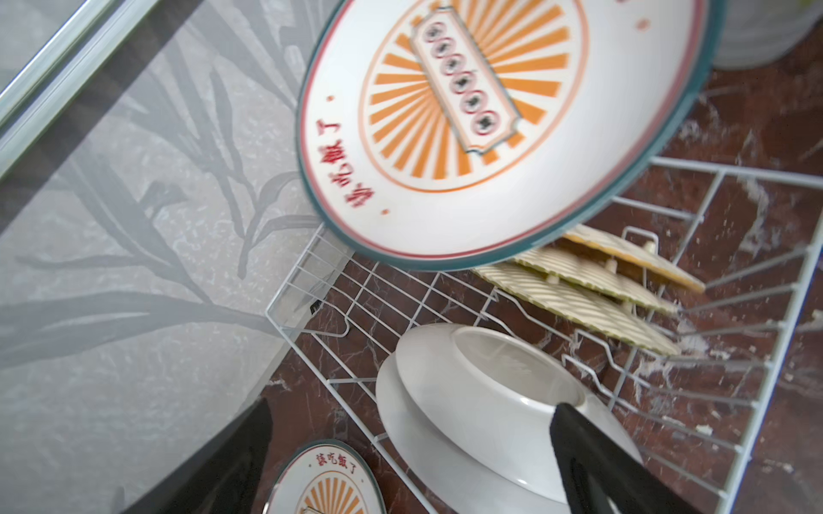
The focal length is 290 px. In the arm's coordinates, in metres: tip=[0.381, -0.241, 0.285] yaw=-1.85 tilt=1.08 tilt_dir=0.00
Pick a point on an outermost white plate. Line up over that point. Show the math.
Outermost white plate: at (327, 482)
Where the gripper would land: (489, 429)
Error right in the picture ≈ -0.263 m
Error up in the picture ≈ -0.049 m
Picture right, in the arm's axes = (cos(yaw), sin(yaw)) = (cos(-1.85), sin(-1.85)) = (-0.276, -0.961)
Picture up, in the arm's axes = (-sin(yaw), cos(yaw)) = (0.961, -0.276)
Move = error right * picture right + error up * picture up = -0.263 * (-0.276, -0.961) + (-0.049) * (0.961, -0.276) = (0.025, 0.266) m
Target = tip + move = (0.381, -0.241) + (0.025, 0.266) = (0.406, 0.025) m
Distance to move = sqrt(0.025^2 + 0.266^2) = 0.267 m
Lined up already (within 0.02 m)? 0.267 >= 0.02, so no
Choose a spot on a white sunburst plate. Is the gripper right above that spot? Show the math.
White sunburst plate: at (484, 115)
Where the gripper would land: (489, 429)
Error right in the picture ≈ 0.042 m
Error up in the picture ≈ 0.127 m
Picture right, in the arm's axes = (cos(yaw), sin(yaw)) = (cos(-1.85), sin(-1.85)) = (-0.276, -0.961)
Picture up, in the arm's axes = (-sin(yaw), cos(yaw)) = (0.961, -0.276)
Move = error right * picture right + error up * picture up = 0.042 * (-0.276, -0.961) + 0.127 * (0.961, -0.276) = (0.110, -0.075) m
Target = tip + move = (0.381, -0.241) + (0.110, -0.075) = (0.491, -0.316) m
Distance to move = sqrt(0.110^2 + (-0.075)^2) = 0.133 m
Lined up (within 0.02 m)? 0.133 >= 0.02, so no
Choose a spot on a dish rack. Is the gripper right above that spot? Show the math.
Dish rack: at (378, 300)
Where the gripper would land: (489, 429)
Error right in the picture ≈ -0.197 m
Error up in the picture ≈ 0.178 m
Picture right, in the arm's axes = (cos(yaw), sin(yaw)) = (cos(-1.85), sin(-1.85)) = (-0.276, -0.961)
Picture up, in the arm's axes = (-sin(yaw), cos(yaw)) = (0.961, -0.276)
Move = error right * picture right + error up * picture up = -0.197 * (-0.276, -0.961) + 0.178 * (0.961, -0.276) = (0.225, 0.140) m
Target = tip + move = (0.381, -0.241) + (0.225, 0.140) = (0.606, -0.101) m
Distance to move = sqrt(0.225^2 + 0.140^2) = 0.265 m
Lined up (within 0.02 m)? 0.265 >= 0.02, so no
